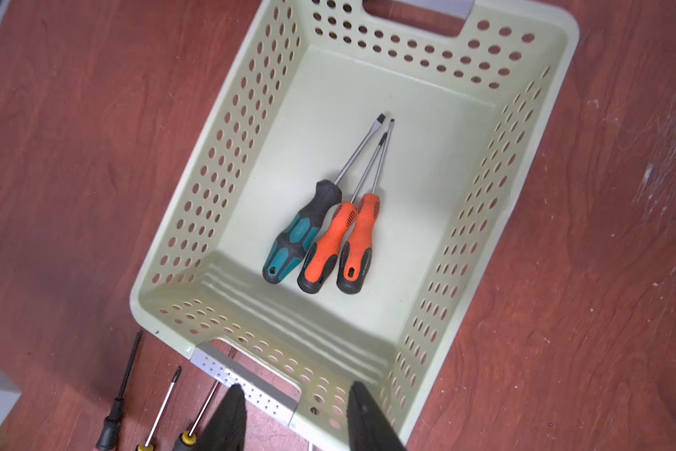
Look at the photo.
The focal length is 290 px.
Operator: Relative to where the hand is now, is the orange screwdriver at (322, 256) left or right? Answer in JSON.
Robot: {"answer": "right"}
